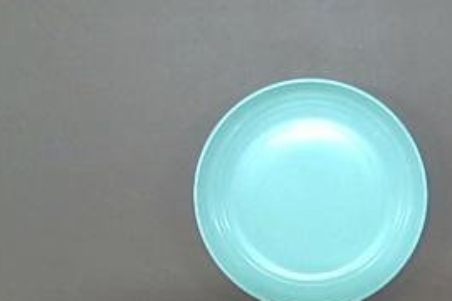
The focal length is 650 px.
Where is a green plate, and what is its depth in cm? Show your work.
Location: (308, 177)
Endpoints: (195, 195), (425, 195)
Size in the image = 425 - 195 = 230 px
Real size ≈ 19.5 cm
Depth = focal length × real size / size in the image = 650 × 19.5 / 230 = 55.1 cm
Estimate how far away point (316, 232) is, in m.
0.57
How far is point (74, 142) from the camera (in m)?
0.57
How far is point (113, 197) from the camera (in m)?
0.57
